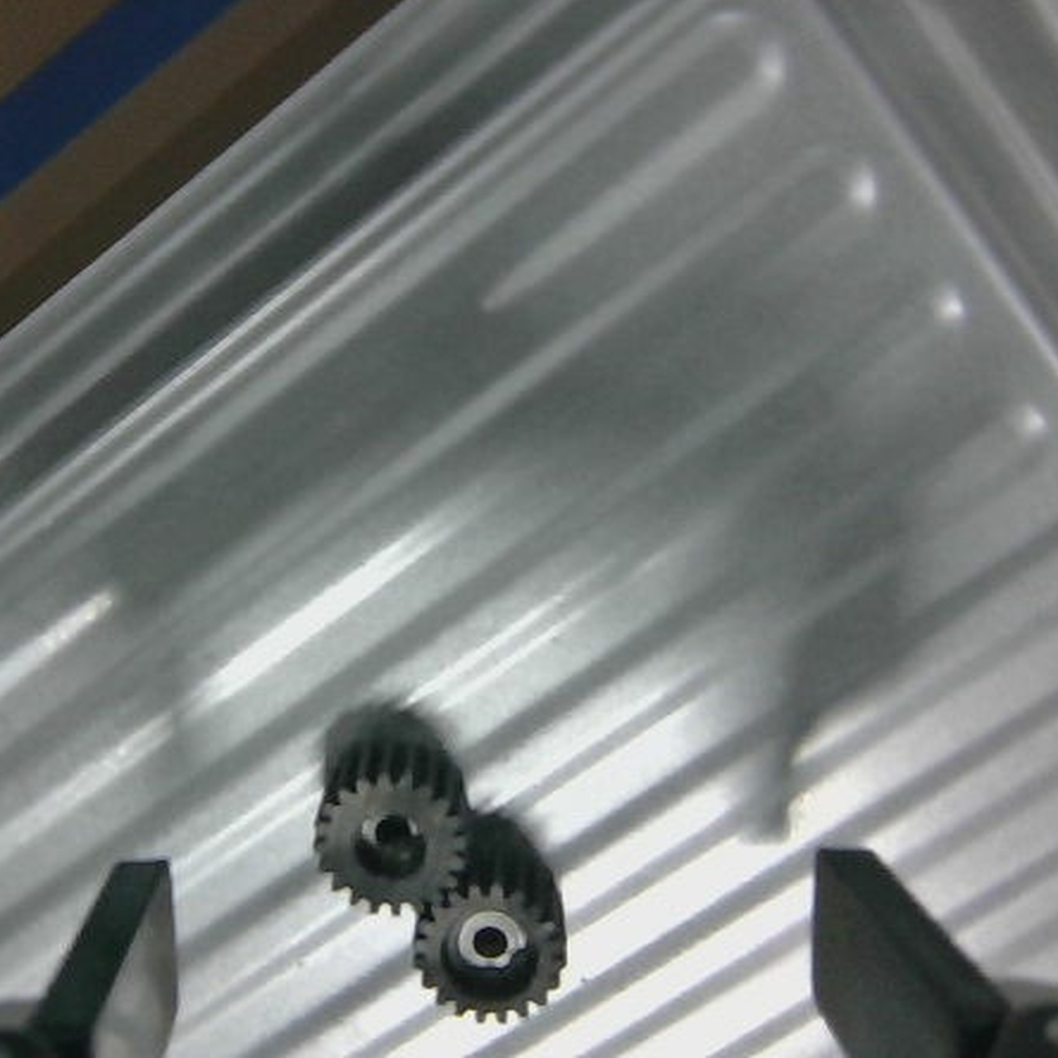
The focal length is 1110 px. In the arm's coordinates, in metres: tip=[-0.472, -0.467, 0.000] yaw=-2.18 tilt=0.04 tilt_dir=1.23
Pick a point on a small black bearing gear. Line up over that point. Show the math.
Small black bearing gear: at (492, 951)
Spot straight below the gripper: (486, 885)
Gap right in the image ~ 0.002 m
Gap up in the image ~ -0.007 m
Image right, in the arm's axes = (cos(yaw), sin(yaw)) = (cos(-2.18), sin(-2.18)) = (-0.572, -0.820)
Image up, in the arm's axes = (-sin(yaw), cos(yaw)) = (0.820, -0.572)
Move = gap right * image right + gap up * image up = 0.002 * (-0.572, -0.820) + (-0.007) * (0.820, -0.572) = (-0.007, 0.002) m
Target = tip + move = (-0.472, -0.467) + (-0.007, 0.002) = (-0.479, -0.465) m
Distance to move = sqrt((-0.007)**2 + 0.002**2) = 0.007 m
Lined up to begin with (within 0.02 m)? 0.007 < 0.02, so yes
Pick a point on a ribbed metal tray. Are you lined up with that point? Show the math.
Ribbed metal tray: at (635, 384)
Spot straight below the gripper: (486, 885)
Gap right in the image ~ 0.022 m
Gap up in the image ~ 0.071 m
Image right, in the arm's axes = (cos(yaw), sin(yaw)) = (cos(-2.18), sin(-2.18)) = (-0.572, -0.820)
Image up, in the arm's axes = (-sin(yaw), cos(yaw)) = (0.820, -0.572)
Move = gap right * image right + gap up * image up = 0.022 * (-0.572, -0.820) + 0.071 * (0.820, -0.572) = (0.046, -0.059) m
Target = tip + move = (-0.472, -0.467) + (0.046, -0.059) = (-0.426, -0.526) m
Distance to move = sqrt(0.046**2 + (-0.059)**2) = 0.075 m
Lined up (within 0.02 m)? 0.075 >= 0.02, so no
